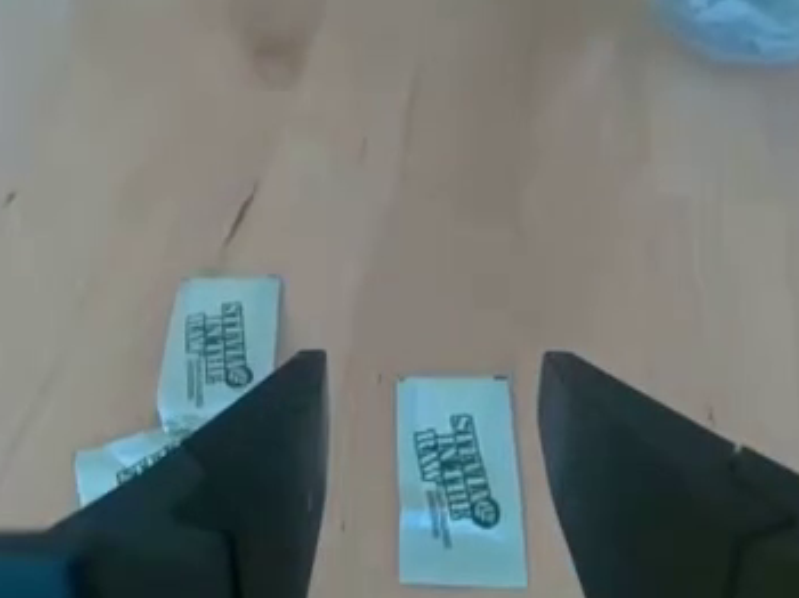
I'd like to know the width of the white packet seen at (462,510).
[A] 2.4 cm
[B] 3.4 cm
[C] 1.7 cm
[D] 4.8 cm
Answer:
[B]
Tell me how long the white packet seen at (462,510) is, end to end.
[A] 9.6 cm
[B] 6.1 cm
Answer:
[B]
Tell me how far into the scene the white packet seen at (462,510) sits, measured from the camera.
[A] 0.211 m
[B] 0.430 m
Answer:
[A]
